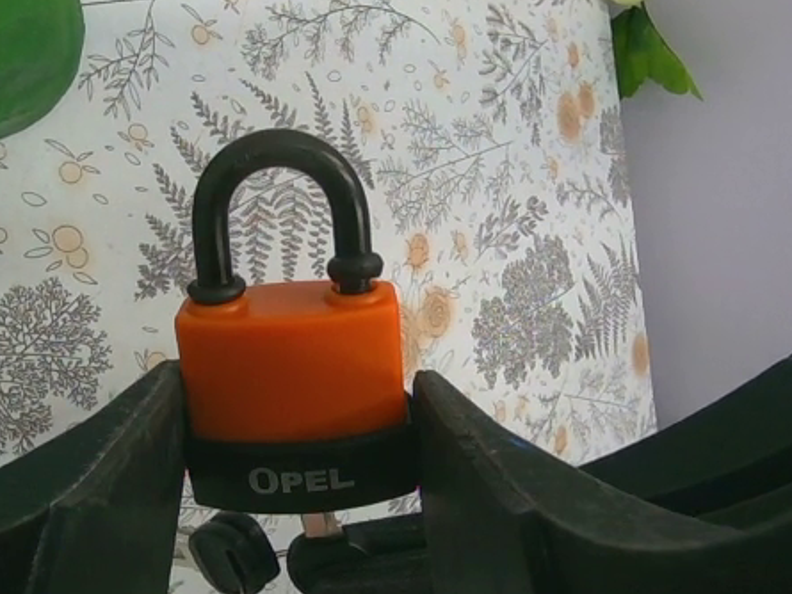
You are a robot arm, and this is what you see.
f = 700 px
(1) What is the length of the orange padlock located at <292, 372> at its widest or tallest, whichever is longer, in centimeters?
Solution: 7.1 cm
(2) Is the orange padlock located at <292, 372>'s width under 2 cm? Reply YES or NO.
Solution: NO
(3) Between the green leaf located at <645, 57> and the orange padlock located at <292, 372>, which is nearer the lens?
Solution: The orange padlock
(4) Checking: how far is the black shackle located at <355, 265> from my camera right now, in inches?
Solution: 5.0 in
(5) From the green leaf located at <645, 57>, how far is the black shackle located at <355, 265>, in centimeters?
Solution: 58.9 cm
